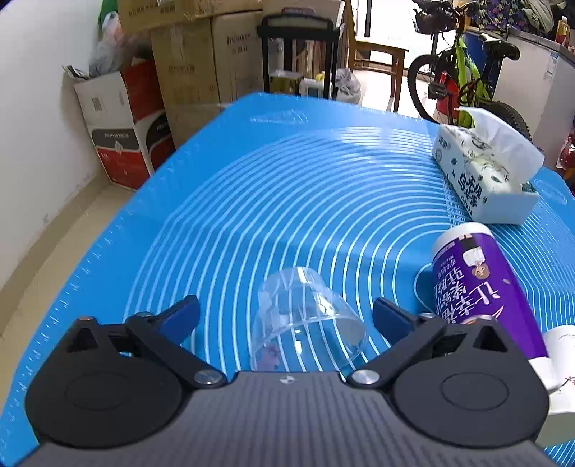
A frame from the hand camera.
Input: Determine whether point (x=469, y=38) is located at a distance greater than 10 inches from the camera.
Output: Yes
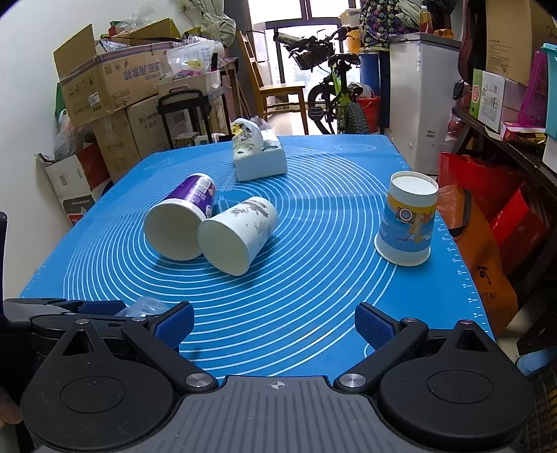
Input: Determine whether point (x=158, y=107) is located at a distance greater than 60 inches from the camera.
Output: No
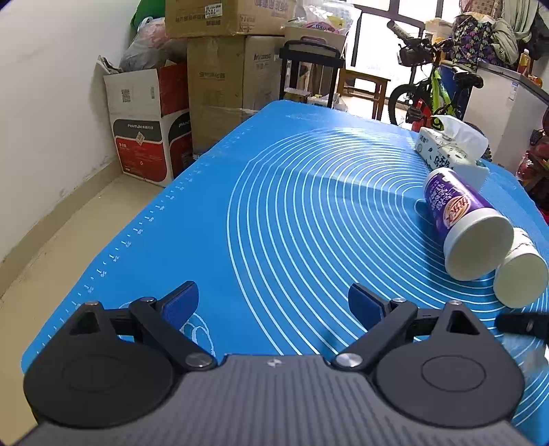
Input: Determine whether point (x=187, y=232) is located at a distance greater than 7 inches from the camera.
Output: Yes
